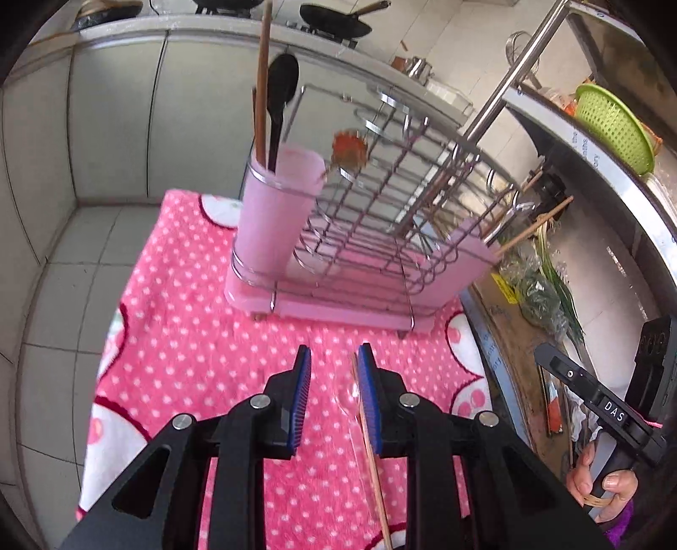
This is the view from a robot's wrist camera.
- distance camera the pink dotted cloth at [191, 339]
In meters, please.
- Its depth is about 0.22 m.
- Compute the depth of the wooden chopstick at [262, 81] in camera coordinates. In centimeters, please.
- It's about 13 cm away.
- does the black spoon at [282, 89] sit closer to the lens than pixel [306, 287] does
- yes
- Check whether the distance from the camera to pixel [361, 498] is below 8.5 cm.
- no
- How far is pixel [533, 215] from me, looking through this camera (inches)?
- It's roughly 20 in from the lens.
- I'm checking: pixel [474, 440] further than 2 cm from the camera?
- yes
